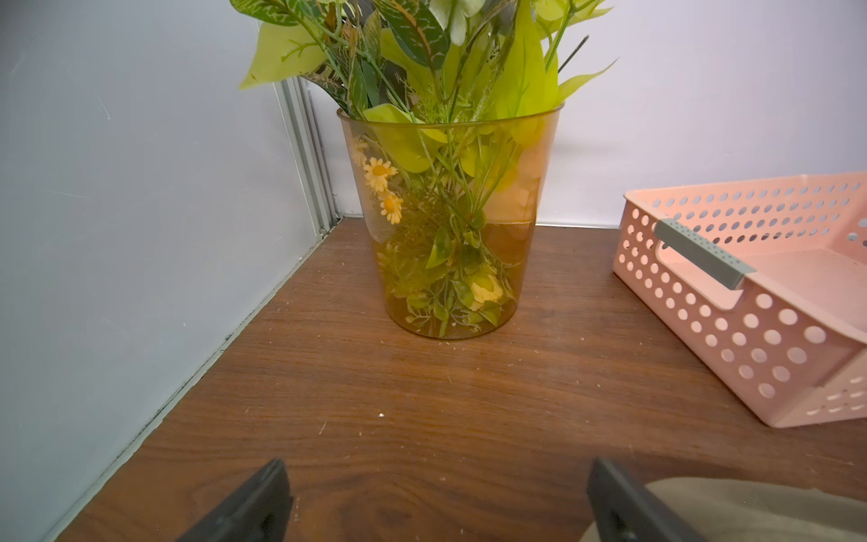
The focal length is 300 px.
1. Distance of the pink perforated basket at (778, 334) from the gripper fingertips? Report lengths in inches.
9.2
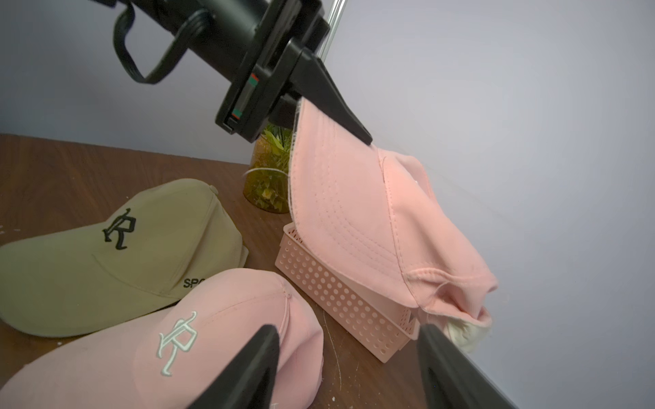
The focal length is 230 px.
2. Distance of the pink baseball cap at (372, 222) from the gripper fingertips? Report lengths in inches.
3.2
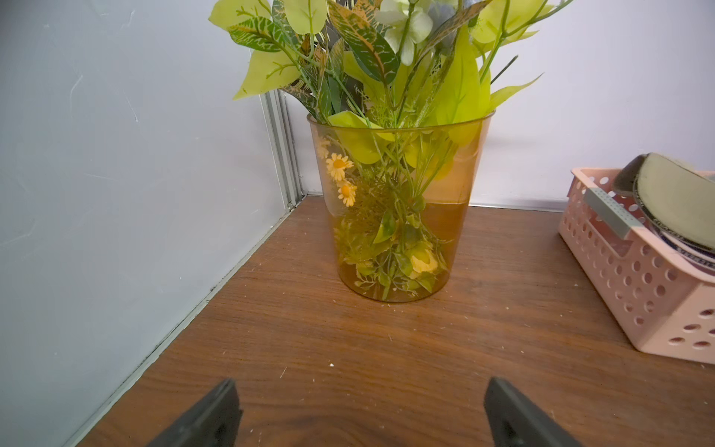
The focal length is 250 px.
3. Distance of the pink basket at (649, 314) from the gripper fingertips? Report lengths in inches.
10.2
